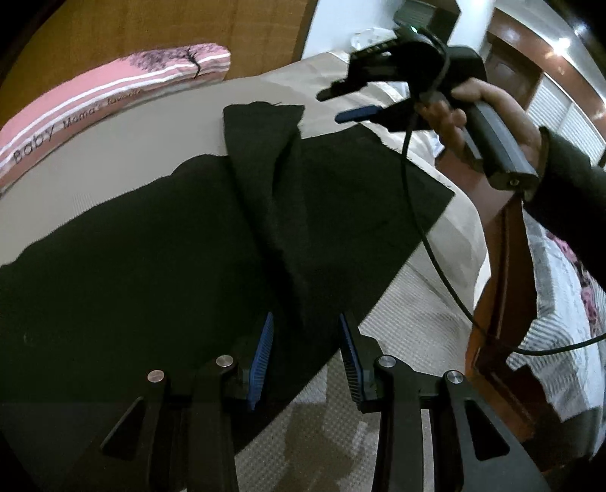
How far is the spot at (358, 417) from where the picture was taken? 11.3 centimetres.
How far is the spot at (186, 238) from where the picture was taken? 15.3 centimetres.
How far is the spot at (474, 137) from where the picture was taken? 13.2 centimetres.
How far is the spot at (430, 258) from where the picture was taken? 20.5 centimetres.
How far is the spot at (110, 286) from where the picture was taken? 11.6 centimetres.
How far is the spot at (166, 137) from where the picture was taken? 23.5 centimetres.
